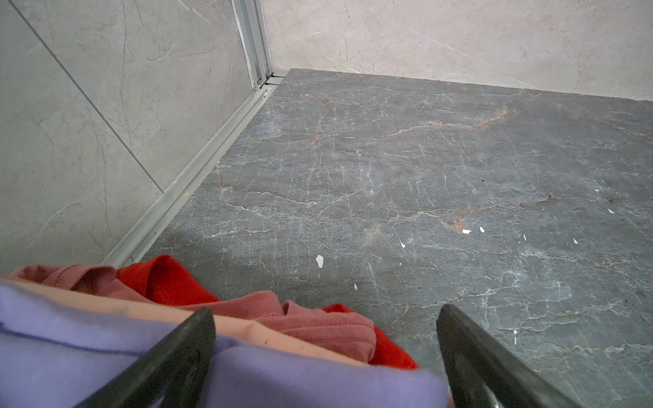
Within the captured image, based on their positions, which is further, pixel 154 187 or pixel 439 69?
pixel 439 69

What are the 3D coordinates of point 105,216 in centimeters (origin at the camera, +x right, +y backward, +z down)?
(-23.3, -24.1, 2.2)

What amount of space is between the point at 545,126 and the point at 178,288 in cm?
42.4

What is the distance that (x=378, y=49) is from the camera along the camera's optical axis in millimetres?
384

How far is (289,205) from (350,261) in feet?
0.26

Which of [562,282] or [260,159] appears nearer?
[562,282]

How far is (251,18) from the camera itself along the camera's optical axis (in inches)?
15.15

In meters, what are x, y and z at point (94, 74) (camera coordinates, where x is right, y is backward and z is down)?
(-0.216, -0.212, -0.104)

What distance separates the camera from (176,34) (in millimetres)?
284

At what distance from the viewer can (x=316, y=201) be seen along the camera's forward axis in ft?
0.73

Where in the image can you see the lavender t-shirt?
(88,346)

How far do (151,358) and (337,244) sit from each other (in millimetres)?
142

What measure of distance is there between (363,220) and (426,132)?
0.15m

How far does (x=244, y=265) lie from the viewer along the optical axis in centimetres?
18.6

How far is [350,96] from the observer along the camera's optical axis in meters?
0.35

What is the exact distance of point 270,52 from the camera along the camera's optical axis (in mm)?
433

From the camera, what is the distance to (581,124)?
0.936ft

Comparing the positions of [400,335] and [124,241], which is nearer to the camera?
[400,335]
